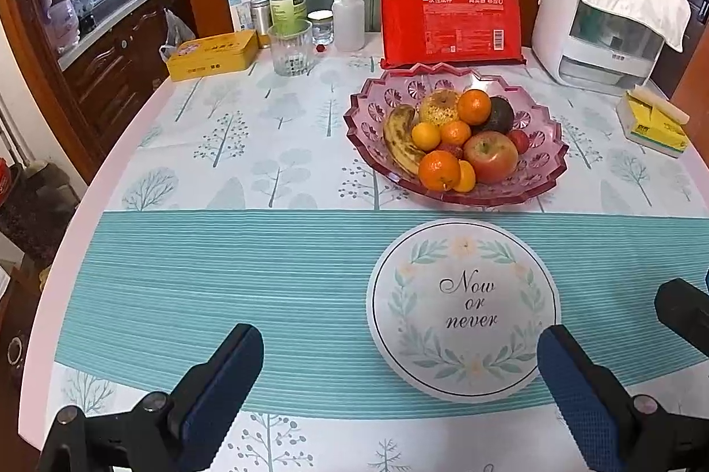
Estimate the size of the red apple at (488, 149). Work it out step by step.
Real size ~ 6.3 cm
Edges: (479, 132), (504, 178)
Size in the image = sqrt((504 - 479)**2 + (178 - 132)**2) = 52 px
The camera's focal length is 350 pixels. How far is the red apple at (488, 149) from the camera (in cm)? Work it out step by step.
Distance = focal length * real size / size in the image = 350 * 6.3 / 52 = 42.4 cm
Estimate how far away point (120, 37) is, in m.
1.045
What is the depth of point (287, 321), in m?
0.328
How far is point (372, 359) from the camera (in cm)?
31.2
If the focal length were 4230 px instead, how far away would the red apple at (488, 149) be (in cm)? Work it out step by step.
Distance = focal length * real size / size in the image = 4230 * 6.3 / 52 = 512.5 cm
